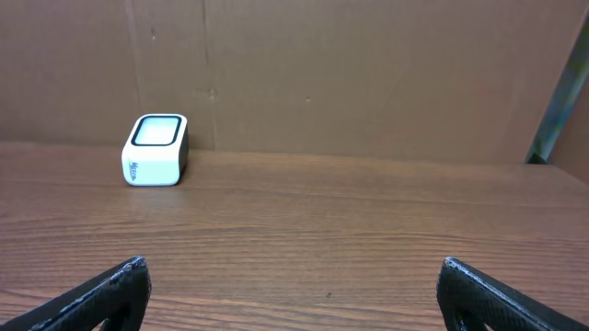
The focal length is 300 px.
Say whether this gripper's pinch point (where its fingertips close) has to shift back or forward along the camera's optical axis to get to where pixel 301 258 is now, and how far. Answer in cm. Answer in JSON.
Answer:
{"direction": "forward", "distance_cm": 25.7}

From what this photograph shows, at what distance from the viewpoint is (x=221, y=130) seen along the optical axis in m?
0.622

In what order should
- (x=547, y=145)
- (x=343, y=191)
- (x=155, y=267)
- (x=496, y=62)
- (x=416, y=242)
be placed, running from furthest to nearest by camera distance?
(x=547, y=145) → (x=496, y=62) → (x=343, y=191) → (x=416, y=242) → (x=155, y=267)

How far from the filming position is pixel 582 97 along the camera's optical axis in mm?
550

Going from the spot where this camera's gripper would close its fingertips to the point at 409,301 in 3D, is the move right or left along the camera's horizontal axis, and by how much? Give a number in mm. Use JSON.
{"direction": "right", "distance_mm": 120}

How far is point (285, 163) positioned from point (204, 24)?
0.295 m

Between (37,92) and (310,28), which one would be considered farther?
(37,92)

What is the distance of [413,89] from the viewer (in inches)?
22.26

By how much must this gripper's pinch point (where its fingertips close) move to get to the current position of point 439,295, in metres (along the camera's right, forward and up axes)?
(0.047, 0.000, -0.007)

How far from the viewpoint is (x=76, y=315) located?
64mm

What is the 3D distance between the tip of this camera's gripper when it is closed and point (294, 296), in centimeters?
23.1

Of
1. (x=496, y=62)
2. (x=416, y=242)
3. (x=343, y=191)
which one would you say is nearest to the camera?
(x=416, y=242)

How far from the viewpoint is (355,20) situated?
522 mm

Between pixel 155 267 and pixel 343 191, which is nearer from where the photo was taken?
pixel 155 267

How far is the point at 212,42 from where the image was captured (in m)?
0.551

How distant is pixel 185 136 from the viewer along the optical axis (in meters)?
0.530

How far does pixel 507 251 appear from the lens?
371 millimetres

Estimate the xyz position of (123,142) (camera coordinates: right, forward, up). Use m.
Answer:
(-0.367, 0.647, 0.046)

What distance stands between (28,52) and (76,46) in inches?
4.03

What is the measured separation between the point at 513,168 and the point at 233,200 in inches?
21.62

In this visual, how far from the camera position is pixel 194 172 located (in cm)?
54.1

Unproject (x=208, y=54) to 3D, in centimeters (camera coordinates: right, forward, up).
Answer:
(-15.7, 56.0, 20.6)

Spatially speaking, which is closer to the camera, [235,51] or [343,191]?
[343,191]

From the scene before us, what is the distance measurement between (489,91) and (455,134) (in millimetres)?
98

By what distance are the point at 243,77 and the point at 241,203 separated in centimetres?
25.7

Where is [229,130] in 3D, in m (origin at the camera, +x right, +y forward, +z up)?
(-0.129, 0.621, 0.071)

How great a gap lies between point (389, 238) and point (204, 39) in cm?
46.6
